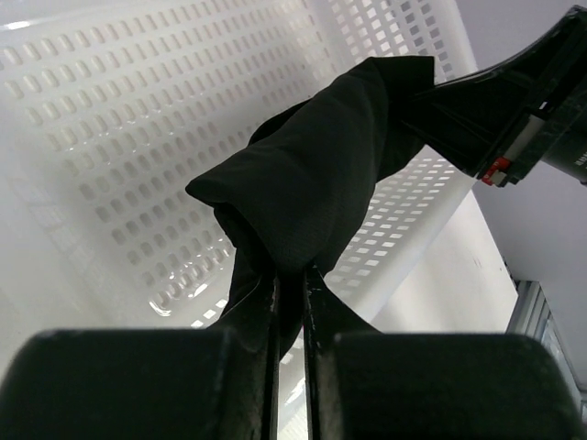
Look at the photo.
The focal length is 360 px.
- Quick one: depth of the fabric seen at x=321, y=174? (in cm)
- approx. 14.6 centimetres
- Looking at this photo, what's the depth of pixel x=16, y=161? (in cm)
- approx. 18.6 centimetres
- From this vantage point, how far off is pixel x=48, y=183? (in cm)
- approx. 19.4 centimetres
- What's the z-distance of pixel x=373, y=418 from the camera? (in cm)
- approx. 2.9 centimetres
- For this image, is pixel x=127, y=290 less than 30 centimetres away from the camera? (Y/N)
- Y
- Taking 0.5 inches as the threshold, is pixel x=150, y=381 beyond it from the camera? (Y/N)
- Y
